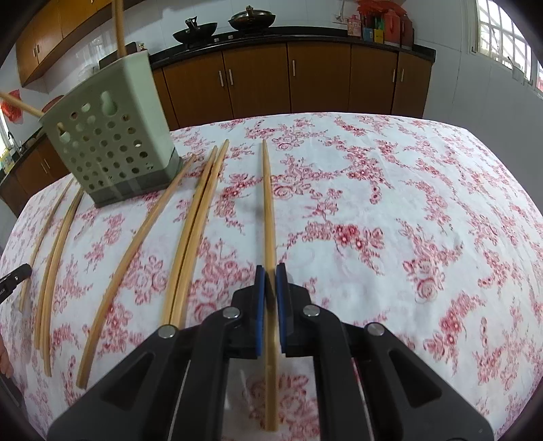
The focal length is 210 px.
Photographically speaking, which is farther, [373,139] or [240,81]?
[240,81]

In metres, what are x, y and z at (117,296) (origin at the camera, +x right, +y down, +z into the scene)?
(-0.122, 0.060, 0.125)

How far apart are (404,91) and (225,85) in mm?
1301

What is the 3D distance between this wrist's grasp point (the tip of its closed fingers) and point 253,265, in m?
0.018

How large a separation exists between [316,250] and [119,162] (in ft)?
0.676

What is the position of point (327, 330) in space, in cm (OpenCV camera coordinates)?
(2.1, 4.0, 6.8)

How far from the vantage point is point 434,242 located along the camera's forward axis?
0.134 meters

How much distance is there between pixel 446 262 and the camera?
0.120 m

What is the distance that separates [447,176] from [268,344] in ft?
0.890

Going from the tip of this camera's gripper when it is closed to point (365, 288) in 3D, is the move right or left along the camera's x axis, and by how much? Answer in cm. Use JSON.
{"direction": "right", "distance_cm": 6.0}

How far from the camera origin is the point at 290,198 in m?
0.179

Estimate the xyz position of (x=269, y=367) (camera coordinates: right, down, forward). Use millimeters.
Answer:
(-1, 81, 95)

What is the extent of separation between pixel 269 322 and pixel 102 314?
0.440 feet

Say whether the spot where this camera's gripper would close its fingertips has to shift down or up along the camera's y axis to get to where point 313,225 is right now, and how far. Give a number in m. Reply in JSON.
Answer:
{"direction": "up", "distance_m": 0.033}

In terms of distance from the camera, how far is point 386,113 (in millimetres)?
1279

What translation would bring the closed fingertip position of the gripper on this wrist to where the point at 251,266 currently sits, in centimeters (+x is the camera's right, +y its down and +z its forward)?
(-1.4, -0.6, 0.9)

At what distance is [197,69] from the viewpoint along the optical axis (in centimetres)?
95.6

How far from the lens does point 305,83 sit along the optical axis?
1.113 m

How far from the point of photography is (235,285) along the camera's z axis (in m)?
0.130

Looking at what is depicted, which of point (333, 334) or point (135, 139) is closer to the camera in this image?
point (333, 334)

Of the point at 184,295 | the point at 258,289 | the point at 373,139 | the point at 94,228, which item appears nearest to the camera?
the point at 258,289

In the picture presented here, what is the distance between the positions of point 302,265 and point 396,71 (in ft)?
5.438

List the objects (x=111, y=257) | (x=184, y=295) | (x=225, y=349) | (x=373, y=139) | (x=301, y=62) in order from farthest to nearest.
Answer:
(x=301, y=62), (x=373, y=139), (x=111, y=257), (x=184, y=295), (x=225, y=349)

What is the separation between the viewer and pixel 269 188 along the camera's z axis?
185mm

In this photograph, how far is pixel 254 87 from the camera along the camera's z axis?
3.624 feet

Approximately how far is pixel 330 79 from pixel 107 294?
147.8cm
